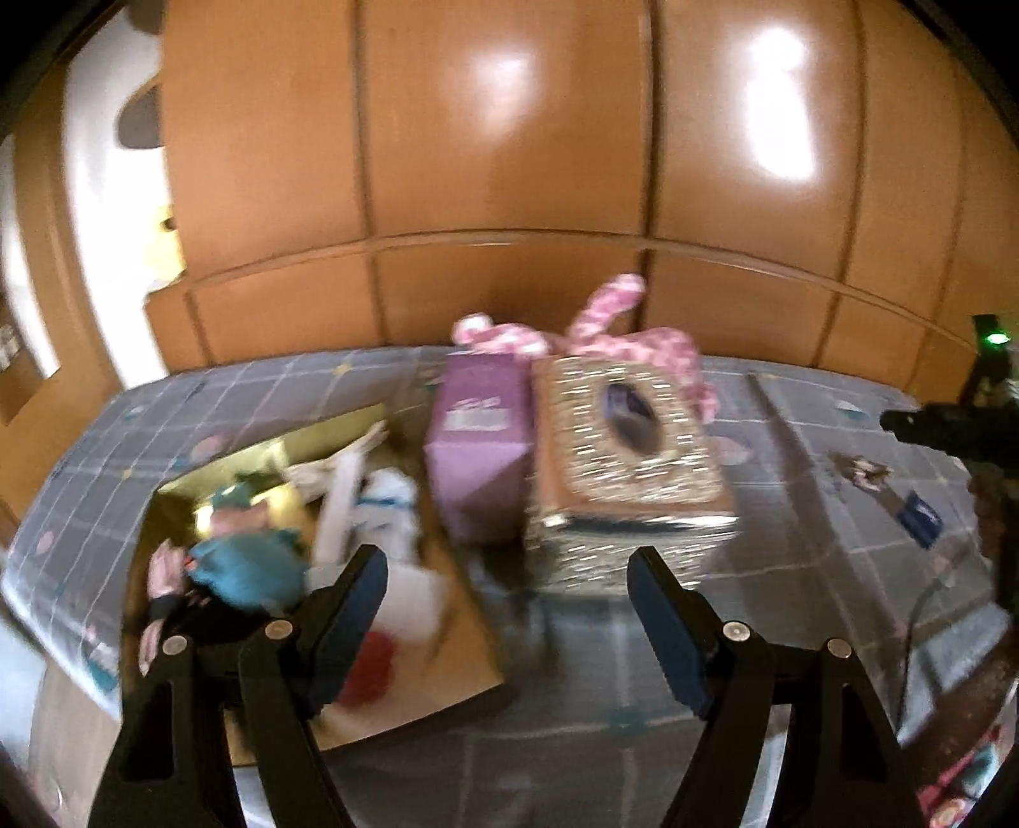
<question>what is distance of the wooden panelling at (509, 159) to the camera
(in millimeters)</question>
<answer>Approximately 393 millimeters.</answer>
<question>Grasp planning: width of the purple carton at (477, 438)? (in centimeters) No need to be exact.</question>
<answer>Approximately 7 centimeters.</answer>
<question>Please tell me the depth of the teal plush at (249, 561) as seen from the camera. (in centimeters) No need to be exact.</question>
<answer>About 21 centimeters from the camera.</answer>
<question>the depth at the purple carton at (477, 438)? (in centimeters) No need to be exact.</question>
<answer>Around 23 centimeters.</answer>
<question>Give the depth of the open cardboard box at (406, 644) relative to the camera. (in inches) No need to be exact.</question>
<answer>Estimated at 8 inches.</answer>
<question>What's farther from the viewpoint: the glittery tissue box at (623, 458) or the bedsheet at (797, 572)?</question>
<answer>The bedsheet, by depth.</answer>
